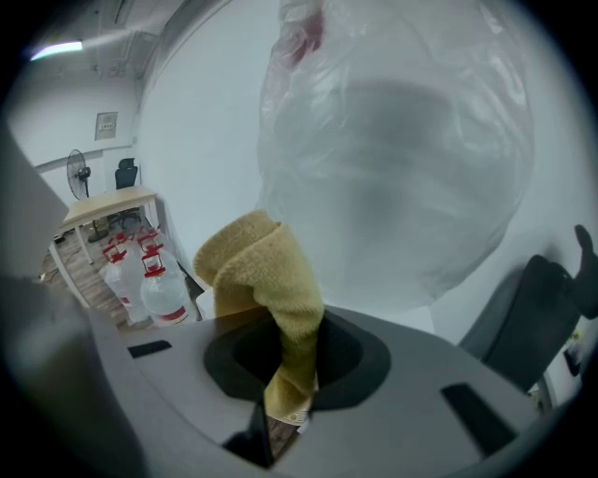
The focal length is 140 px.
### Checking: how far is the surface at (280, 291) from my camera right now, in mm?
75 millimetres

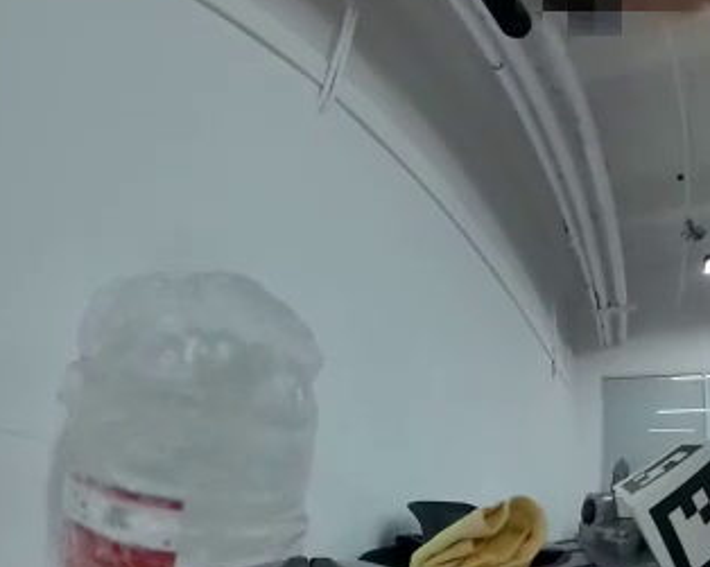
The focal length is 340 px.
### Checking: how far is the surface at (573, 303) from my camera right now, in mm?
3623 millimetres

